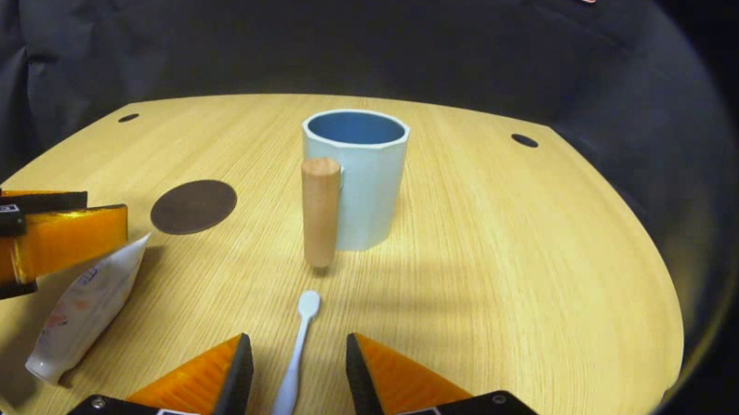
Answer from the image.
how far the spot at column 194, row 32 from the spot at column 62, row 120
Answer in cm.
49.4 cm
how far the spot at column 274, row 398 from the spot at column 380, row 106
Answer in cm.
49.8 cm
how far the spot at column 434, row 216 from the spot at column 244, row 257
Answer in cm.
15.4 cm
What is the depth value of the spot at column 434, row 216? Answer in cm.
24.6 cm
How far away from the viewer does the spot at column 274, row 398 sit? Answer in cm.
11.1 cm
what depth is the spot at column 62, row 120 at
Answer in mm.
453 mm
